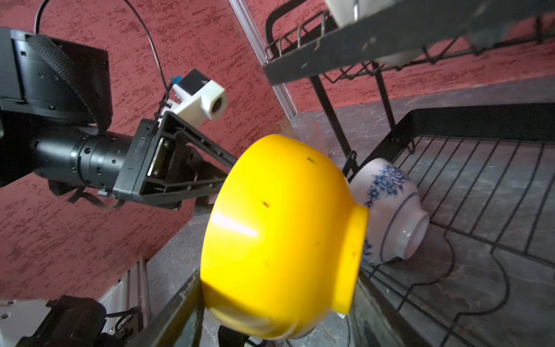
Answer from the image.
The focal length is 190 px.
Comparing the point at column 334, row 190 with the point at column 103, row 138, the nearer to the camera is the point at column 334, row 190.
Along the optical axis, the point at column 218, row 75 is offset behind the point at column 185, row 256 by 18.4 centimetres.
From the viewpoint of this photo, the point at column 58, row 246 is 48.6 centimetres away.
